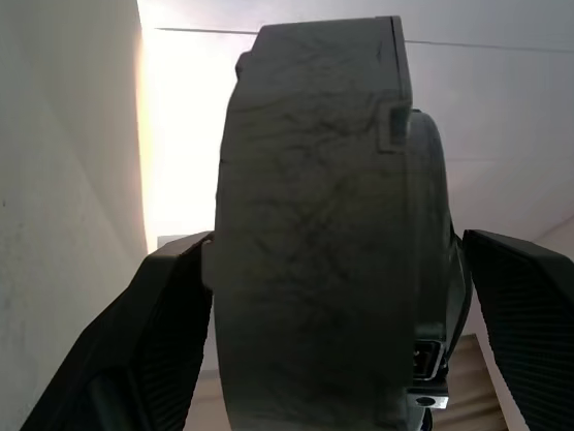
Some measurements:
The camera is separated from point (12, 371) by 8 inches.
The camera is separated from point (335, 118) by 3 inches.
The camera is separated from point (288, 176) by 3 inches.
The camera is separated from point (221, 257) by 3 inches.
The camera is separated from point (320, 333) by 3 inches.
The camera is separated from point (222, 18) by 26 inches.
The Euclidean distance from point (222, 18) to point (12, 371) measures 25 inches.
